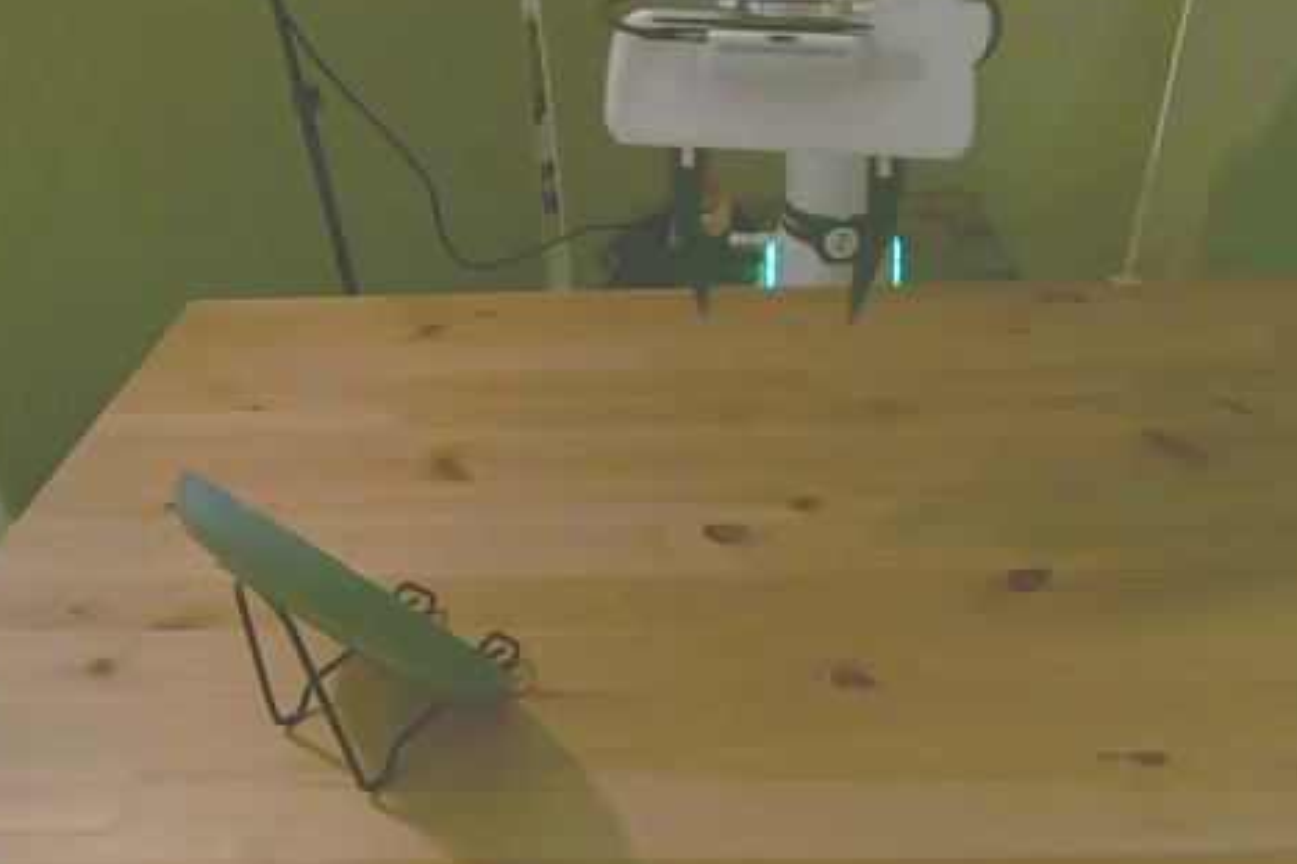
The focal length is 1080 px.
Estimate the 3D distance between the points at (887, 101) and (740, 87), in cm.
7.8
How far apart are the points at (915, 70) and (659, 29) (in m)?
0.14
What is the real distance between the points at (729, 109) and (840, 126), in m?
0.06
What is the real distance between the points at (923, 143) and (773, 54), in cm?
9.3
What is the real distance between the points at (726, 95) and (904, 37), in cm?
9.7
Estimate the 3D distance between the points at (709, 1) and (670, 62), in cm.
4.1
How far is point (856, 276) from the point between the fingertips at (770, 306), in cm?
5.5
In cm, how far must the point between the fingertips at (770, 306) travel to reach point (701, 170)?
9.1
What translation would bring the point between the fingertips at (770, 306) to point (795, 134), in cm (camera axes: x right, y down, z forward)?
0.9, -9.0, -5.3
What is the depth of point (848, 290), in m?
0.61
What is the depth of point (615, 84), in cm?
58.7
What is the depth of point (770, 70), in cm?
57.5
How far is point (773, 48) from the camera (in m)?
0.57
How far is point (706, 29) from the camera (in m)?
0.57
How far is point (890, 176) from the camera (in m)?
0.59
